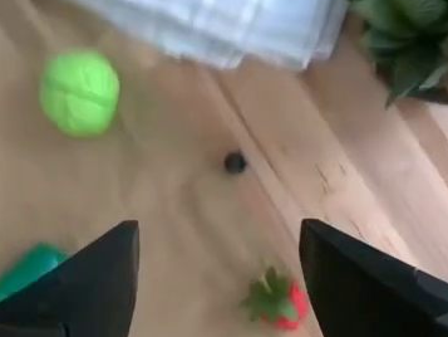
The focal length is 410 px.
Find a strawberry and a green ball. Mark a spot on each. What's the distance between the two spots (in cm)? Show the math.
Strawberry: pixel (276, 303), depth ≈ 24.2 cm
Green ball: pixel (79, 89), depth ≈ 24.1 cm
Difference in the image plane ≈ 17.2 cm
Depth difference = 24.2 - 24.1 = 0.1 cm
Total distance = √(difference in the image plane² + depth difference²) = √(17.2² + 0.1²) = 17.2 cm
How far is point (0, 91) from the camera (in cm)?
28.0
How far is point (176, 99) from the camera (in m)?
0.277
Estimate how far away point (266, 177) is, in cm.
27.3
